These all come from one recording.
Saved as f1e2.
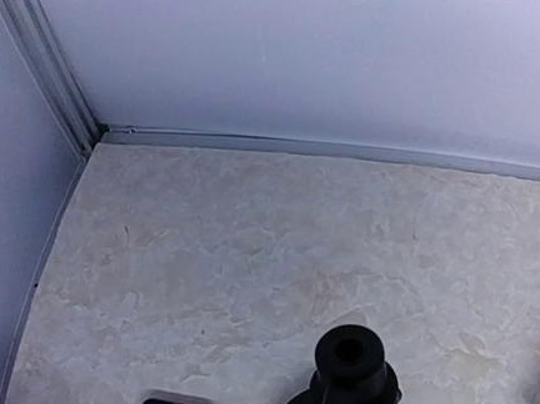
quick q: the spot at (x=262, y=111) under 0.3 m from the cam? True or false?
false

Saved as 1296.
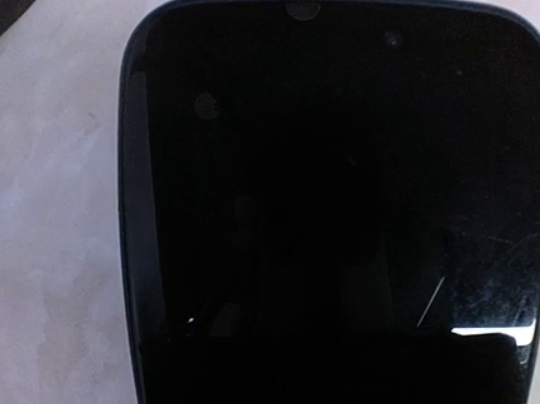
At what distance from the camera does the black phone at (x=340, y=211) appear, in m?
0.069 m

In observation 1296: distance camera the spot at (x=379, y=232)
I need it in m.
0.068 m

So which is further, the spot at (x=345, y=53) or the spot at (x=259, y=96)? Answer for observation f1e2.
the spot at (x=259, y=96)

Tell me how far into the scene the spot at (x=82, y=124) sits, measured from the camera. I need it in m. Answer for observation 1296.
0.116 m

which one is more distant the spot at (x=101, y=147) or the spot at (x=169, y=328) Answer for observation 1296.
the spot at (x=101, y=147)

